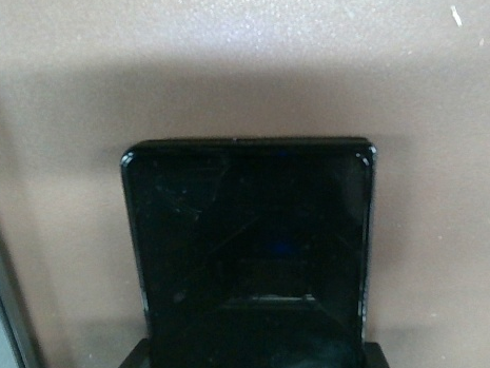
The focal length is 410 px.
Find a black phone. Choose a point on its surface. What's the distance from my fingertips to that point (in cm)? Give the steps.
Where the fingertips would meet: pixel (263, 356), depth ≈ 16.4 cm
Black phone: pixel (251, 228), depth ≈ 12.0 cm
Ahead = object depth - fingertip depth = 12.0 - 16.4 = -4.4 cm
Right of the fingertips ≈ -0.1 cm
Down from the fingertips ≈ -5.4 cm
Distance = sqrt(ahead^2 + right^2 + down^2) = sqrt((-4.4)^2 + (-0.1)^2 + (-5.4)^2) = 7.0 cm
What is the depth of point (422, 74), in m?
0.116
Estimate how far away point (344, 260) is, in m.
0.123
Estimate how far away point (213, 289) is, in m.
0.127
